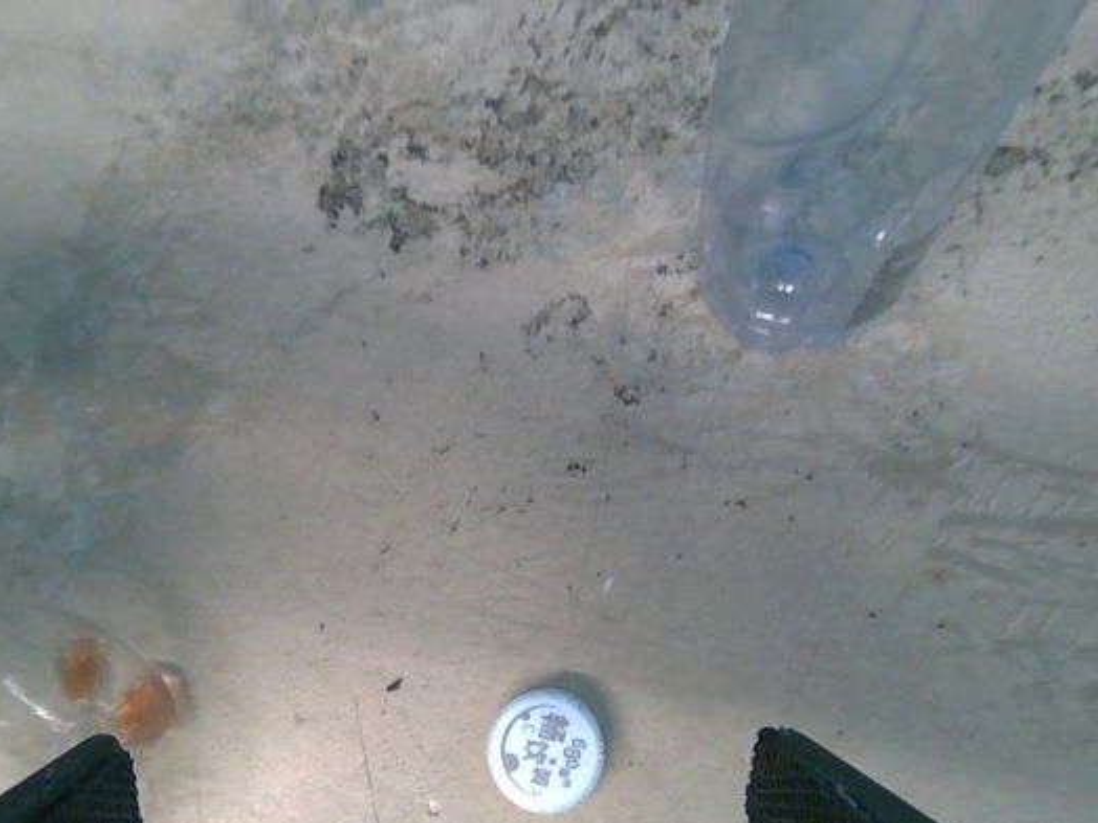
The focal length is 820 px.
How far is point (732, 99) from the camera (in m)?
0.17
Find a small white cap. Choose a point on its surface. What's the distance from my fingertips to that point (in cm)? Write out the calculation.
Where the fingertips would meet: at (442, 777), depth ≈ 9.6 cm
Small white cap: at (547, 750), depth ≈ 20.2 cm
Ahead = object depth - fingertip depth = 20.2 - 9.6 = 10.6 cm
Right of the fingertips ≈ 2.8 cm
Down from the fingertips ≈ 3.0 cm
Distance = √(ahead² + right² + down²) = √(10.6² + 2.8² + 3.0²) = 11.4 cm
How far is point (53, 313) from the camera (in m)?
0.28
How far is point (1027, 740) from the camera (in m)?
0.20
